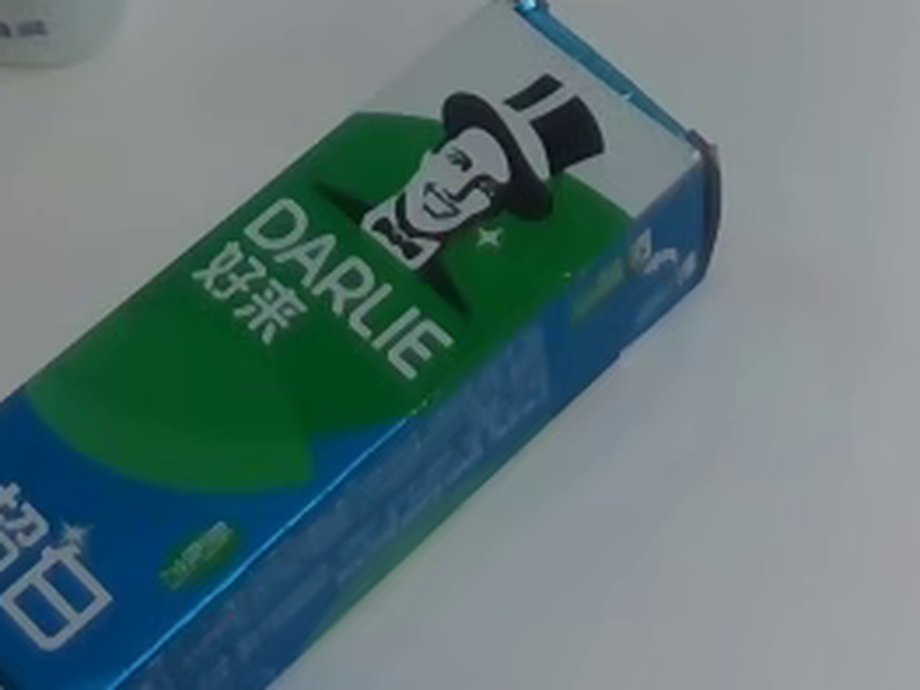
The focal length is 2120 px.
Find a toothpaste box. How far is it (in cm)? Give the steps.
Position in the image: (236, 467)
Opposite edges: (39, 373), (283, 671)
Span in the image = √((283 − 39)² + (671 − 373)²) = 385 px
True span ≈ 6.9 cm
Depth = focal length × true span / span in the image = 2120 × 6.9 / 385 = 38.0 cm
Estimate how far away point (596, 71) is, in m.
0.42
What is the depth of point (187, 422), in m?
0.37
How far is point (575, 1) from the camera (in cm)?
48.3
